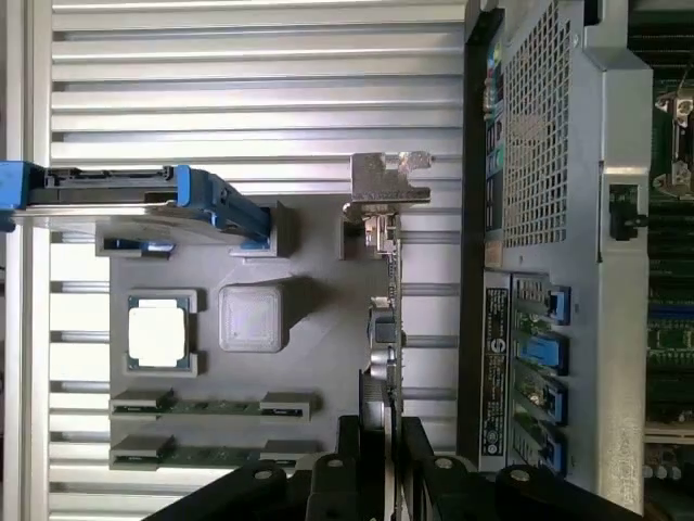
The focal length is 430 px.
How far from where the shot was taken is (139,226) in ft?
0.69

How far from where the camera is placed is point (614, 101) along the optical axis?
0.15 m

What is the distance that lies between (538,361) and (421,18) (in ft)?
0.86

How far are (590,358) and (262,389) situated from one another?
22.8 centimetres

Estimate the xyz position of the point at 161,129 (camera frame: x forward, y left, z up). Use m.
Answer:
(0.328, 0.143, 0.105)

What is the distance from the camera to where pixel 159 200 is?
168mm

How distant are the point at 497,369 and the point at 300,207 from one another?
0.18 metres

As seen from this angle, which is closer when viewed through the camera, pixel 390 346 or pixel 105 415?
pixel 390 346

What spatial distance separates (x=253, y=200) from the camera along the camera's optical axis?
1.038 feet

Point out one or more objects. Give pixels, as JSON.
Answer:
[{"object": "gpu", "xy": [387, 316]}]

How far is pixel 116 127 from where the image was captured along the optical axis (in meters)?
0.33

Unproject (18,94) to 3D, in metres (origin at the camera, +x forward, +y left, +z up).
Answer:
(0.334, 0.258, 0.135)

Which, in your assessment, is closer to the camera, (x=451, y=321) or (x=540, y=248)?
(x=540, y=248)

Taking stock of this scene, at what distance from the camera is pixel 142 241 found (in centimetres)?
29.8

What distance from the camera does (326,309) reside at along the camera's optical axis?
31.4 centimetres

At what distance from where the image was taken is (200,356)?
0.32m

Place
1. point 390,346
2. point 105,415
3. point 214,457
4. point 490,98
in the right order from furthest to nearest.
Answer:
point 105,415
point 214,457
point 490,98
point 390,346

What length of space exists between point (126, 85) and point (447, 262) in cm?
28.3
